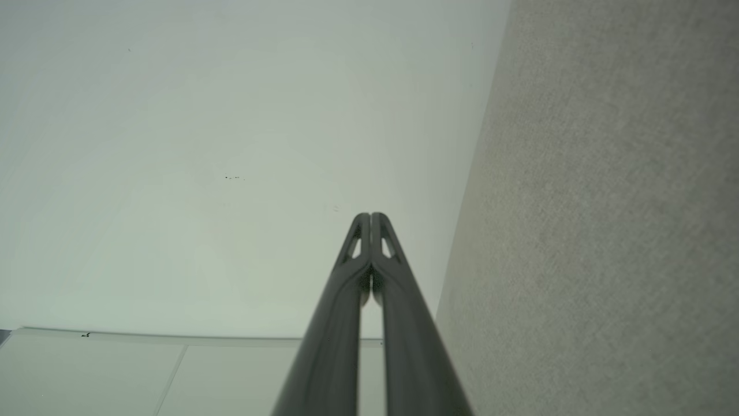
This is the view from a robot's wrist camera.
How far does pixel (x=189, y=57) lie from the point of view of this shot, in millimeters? 517 mm, roughly.
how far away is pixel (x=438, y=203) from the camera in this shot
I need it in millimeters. Roughly 692 mm from the viewpoint.
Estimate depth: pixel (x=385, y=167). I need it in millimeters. Somewhere near 639 mm.
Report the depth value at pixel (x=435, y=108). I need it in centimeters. 57.2 cm or so.
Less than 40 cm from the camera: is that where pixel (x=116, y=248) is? no
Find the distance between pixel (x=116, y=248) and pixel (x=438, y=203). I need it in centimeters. 85.3 cm
